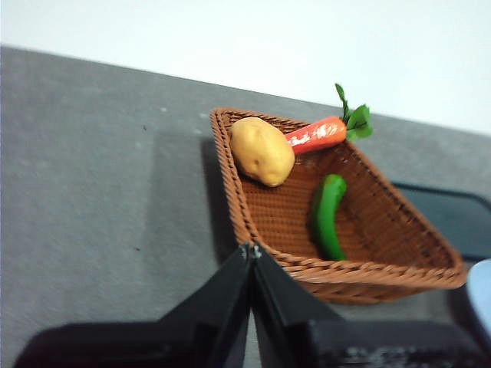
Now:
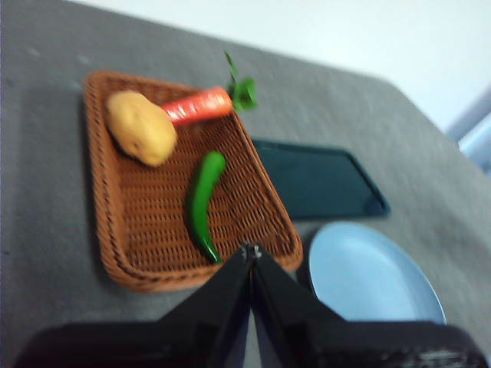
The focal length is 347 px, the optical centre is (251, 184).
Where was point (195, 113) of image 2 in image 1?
[310, 140]
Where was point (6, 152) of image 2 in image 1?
[140, 173]
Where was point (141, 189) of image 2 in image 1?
[262, 207]
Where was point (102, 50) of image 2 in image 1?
hidden
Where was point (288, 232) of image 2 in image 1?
[442, 245]
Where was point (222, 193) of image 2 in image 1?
[346, 217]
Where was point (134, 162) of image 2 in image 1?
[254, 183]
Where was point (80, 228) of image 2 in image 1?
[205, 236]
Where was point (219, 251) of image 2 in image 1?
hidden
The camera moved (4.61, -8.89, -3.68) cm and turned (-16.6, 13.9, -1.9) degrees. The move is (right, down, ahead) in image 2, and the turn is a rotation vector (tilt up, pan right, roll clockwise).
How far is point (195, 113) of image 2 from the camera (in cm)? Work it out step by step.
Match in image 1: (310, 140)
Lens distortion: small
Without the rotation = (310, 140) rotated by (16.6, -13.9, 1.9) degrees = (229, 32)
Parallax in y = 32 - 113 = -81 px
Pixels from centre = 32 - 184 = -152 px
Depth = (focal length · move down - pixels from centre · move ahead) / parallax = (347 · (-8.89) - (-152) · (-3.68)) / (-81) = (-3084.83 - 559.36) / (-81) = -3644.19 / (-81) = 45.0 cm
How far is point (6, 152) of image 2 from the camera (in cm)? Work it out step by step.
Match in image 1: (140, 173)
Lens distortion: small
Without the rotation = (140, 173) rotated by (16.6, -13.9, 1.9) degrees = (29, 54)
Parallax in y = 54 - 152 = -98 px
Pixels from centre = 54 - 184 = -130 px
Depth = (focal length · move down - pixels from centre · move ahead) / parallax = (347 · (-8.89) - (-130) · (-3.68)) / (-98) = (-3084.83 - 478.4) / (-98) = -3563.23 / (-98) = 36.4 cm
